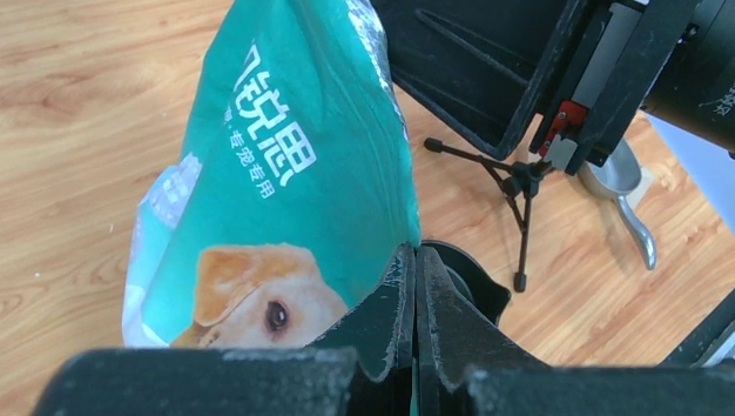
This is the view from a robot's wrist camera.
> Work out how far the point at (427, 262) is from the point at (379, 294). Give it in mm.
about 26 mm
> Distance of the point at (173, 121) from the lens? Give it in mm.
about 526 mm
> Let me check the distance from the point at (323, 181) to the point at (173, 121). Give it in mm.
about 402 mm
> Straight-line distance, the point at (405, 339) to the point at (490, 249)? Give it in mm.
about 493 mm
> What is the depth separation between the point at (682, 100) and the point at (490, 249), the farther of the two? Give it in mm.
about 434 mm
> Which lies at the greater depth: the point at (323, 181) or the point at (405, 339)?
the point at (323, 181)
